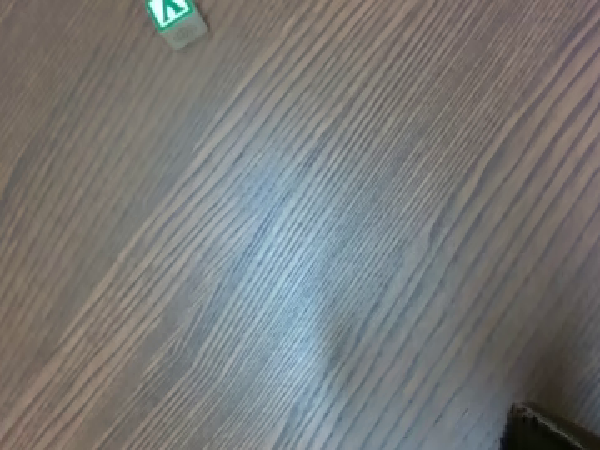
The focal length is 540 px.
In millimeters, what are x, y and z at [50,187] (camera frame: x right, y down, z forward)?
(-194, -29, 402)

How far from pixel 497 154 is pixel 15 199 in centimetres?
35.2

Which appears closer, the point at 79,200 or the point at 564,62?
the point at 564,62

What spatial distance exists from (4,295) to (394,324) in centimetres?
29.2

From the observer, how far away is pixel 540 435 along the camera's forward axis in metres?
0.087

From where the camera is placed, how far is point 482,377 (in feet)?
1.130

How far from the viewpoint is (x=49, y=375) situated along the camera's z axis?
0.383m

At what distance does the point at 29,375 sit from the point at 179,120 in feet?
0.731

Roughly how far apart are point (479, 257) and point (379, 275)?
0.204ft

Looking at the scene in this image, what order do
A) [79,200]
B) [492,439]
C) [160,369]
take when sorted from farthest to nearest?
[79,200]
[160,369]
[492,439]

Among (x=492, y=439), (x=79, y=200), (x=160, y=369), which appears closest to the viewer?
(x=492, y=439)

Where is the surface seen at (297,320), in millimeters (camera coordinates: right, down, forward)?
(-3, 64, 364)

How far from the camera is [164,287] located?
379 millimetres

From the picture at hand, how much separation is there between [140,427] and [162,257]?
0.121 meters

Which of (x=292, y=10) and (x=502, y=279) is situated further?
(x=292, y=10)

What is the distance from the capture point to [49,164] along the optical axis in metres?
0.404

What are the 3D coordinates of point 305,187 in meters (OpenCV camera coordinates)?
(0.003, -0.026, 0.374)

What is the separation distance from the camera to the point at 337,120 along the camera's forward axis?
37.6 centimetres

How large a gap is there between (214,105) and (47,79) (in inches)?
5.70

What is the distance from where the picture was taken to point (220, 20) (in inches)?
15.66

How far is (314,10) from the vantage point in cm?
38.8

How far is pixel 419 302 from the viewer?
355 mm

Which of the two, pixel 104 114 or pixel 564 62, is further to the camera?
pixel 104 114
